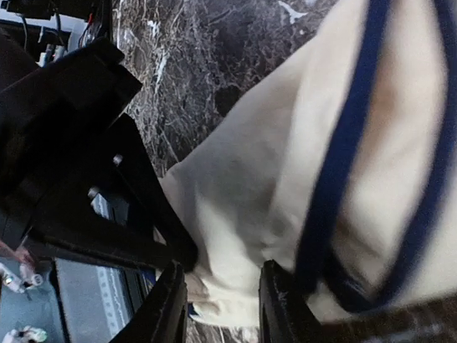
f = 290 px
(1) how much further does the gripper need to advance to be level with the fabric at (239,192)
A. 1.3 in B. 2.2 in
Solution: A. 1.3 in
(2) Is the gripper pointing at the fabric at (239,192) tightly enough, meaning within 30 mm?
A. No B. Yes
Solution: B. Yes
